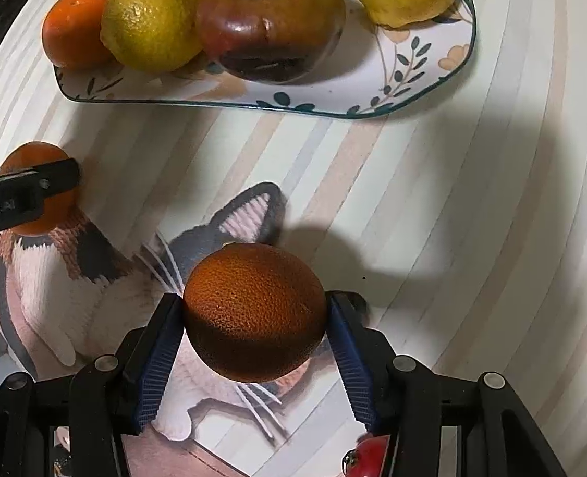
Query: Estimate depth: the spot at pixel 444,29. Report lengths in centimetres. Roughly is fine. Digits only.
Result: 13
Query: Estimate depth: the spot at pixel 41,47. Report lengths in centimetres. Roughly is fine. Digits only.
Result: 20
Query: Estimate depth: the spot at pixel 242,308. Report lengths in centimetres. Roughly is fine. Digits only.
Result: 10
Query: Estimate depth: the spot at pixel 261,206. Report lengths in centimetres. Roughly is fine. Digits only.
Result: 16
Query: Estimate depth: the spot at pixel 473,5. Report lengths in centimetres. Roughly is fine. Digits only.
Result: 11
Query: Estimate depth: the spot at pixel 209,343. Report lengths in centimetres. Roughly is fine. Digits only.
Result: 10
